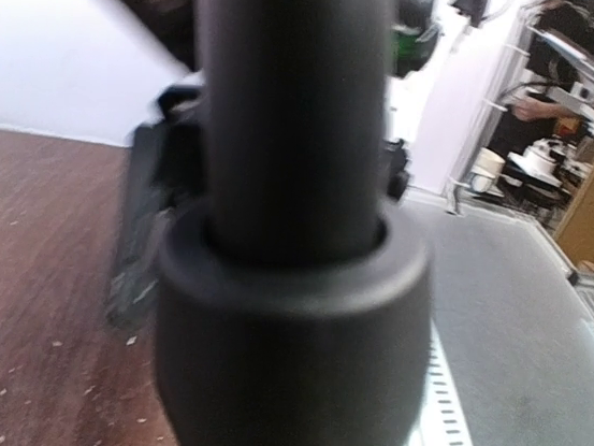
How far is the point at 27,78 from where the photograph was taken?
53.4 centimetres

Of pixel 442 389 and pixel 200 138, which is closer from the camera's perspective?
pixel 200 138

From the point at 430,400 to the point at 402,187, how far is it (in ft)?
0.794

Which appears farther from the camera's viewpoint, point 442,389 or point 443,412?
point 442,389

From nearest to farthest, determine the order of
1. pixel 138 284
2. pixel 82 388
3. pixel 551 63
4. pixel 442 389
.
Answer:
pixel 138 284 → pixel 82 388 → pixel 442 389 → pixel 551 63

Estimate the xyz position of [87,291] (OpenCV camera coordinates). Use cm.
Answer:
(-20.4, 6.7, 30.9)

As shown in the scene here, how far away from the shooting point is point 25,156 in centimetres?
46.7

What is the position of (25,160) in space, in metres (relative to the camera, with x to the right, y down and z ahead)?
(-0.429, -0.100, 0.456)

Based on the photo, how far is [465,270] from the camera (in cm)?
49.8

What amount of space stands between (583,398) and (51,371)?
58.8cm

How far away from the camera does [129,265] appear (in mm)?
116

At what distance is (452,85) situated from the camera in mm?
581

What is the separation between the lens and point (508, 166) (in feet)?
3.469

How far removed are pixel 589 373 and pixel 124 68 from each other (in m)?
0.882

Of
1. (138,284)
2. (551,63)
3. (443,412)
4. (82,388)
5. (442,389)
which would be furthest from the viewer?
(551,63)

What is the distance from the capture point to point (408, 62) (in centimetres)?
20.9

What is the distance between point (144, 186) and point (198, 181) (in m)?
0.031

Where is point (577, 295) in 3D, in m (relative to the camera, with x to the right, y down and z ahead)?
(0.520, 0.132, 0.524)

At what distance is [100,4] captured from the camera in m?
0.481

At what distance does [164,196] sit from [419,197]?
60.4 centimetres

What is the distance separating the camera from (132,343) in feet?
0.917

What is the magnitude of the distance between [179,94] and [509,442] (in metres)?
0.395

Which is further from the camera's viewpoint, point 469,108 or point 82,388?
point 469,108
